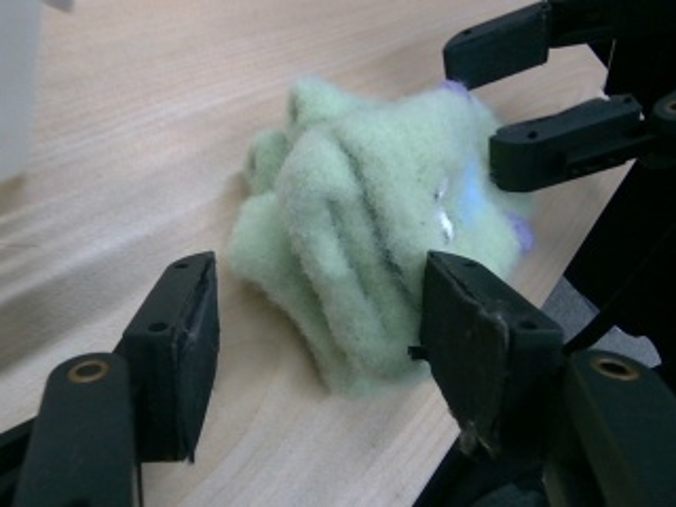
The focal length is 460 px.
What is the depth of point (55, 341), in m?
0.108
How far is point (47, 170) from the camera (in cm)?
12.3
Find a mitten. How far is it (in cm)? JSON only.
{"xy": [368, 243], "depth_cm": 11.3}
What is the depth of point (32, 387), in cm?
10.3
